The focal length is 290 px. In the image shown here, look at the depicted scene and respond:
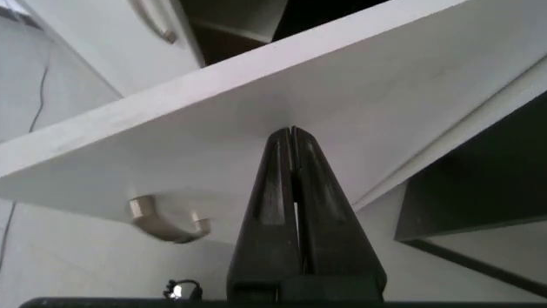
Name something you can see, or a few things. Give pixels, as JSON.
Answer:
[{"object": "handle", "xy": [159, 228]}]

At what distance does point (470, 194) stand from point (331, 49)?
0.564 meters

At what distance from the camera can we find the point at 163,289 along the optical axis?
893 millimetres

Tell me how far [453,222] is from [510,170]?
16.5cm

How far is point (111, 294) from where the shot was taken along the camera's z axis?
0.895 m

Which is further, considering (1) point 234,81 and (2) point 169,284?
(2) point 169,284

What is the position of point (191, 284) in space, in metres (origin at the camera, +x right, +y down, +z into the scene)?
(-0.251, 0.399, 0.867)

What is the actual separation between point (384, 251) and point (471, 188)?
1.365ft

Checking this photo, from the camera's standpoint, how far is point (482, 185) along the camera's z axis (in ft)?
1.679

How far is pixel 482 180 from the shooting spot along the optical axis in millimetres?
517

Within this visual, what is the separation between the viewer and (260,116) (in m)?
0.152

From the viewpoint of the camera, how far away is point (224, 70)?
0.127m

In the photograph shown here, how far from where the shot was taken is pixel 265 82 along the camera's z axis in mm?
127

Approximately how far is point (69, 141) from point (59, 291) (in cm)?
108.9

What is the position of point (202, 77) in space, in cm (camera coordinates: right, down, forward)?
(-3.2, -3.4, 12.8)

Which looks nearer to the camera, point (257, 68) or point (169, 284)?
point (257, 68)

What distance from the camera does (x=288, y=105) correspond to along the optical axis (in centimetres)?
15.1
